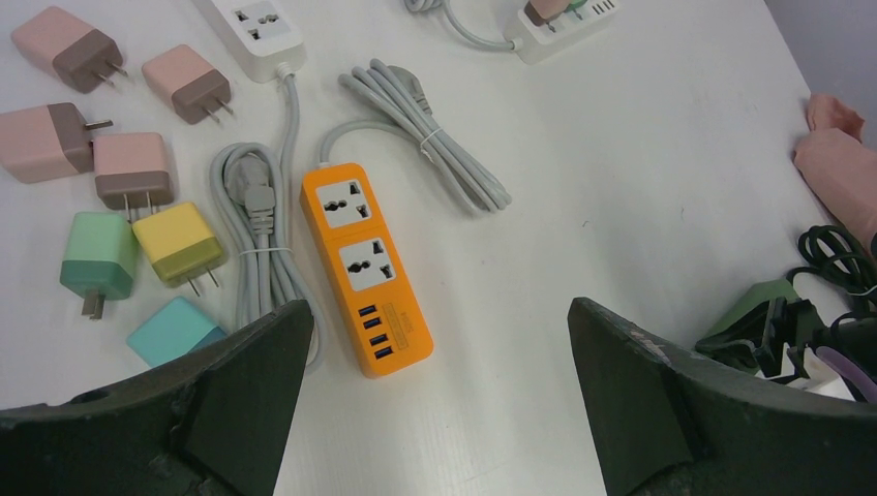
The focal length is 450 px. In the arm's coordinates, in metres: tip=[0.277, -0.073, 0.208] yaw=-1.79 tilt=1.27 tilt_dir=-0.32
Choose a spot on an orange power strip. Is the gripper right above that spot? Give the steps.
Orange power strip: at (375, 297)
Going straight down, the gripper lands at: (362, 367)
Offset right in the image ~ 0.005 m
Offset up in the image ~ 0.047 m
Image right, in the arm's axes = (cos(yaw), sin(yaw)) = (cos(-1.79), sin(-1.79)) = (-0.217, -0.976)
Image up, in the arm's axes = (-sin(yaw), cos(yaw)) = (0.976, -0.217)
Move = offset right * image right + offset up * image up = 0.005 * (-0.217, -0.976) + 0.047 * (0.976, -0.217) = (0.045, -0.015) m
Goal = tip + move = (0.277, -0.073) + (0.045, -0.015) = (0.322, -0.088) m
Distance to move = sqrt(0.045**2 + (-0.015)**2) = 0.047 m
Lined up (within 0.02 m)? 0.047 >= 0.02, so no
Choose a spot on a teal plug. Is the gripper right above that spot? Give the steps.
Teal plug: at (98, 266)
Going straight down, the gripper lands at: (362, 367)
Offset right in the image ~ -0.159 m
Offset up in the image ~ 0.049 m
Image right, in the arm's axes = (cos(yaw), sin(yaw)) = (cos(-1.79), sin(-1.79)) = (-0.217, -0.976)
Image up, in the arm's axes = (-sin(yaw), cos(yaw)) = (0.976, -0.217)
Move = offset right * image right + offset up * image up = -0.159 * (-0.217, -0.976) + 0.049 * (0.976, -0.217) = (0.082, 0.145) m
Goal = tip + move = (0.277, -0.073) + (0.082, 0.145) = (0.359, 0.072) m
Distance to move = sqrt(0.082**2 + 0.145**2) = 0.167 m
Lined up (within 0.02 m)? 0.167 >= 0.02, so no
